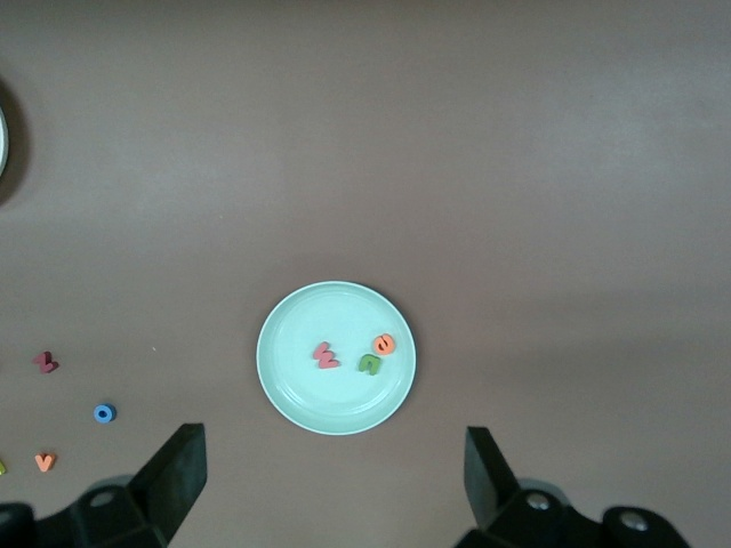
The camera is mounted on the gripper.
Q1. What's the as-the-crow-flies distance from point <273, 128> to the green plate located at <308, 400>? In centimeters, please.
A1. 34.6

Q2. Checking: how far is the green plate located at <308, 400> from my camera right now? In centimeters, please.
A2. 57.5

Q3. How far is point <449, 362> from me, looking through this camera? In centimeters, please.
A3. 56.9

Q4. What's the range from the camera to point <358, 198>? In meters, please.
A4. 0.546

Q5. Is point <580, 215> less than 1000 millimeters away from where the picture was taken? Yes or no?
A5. Yes

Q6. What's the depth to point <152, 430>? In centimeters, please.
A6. 59.8

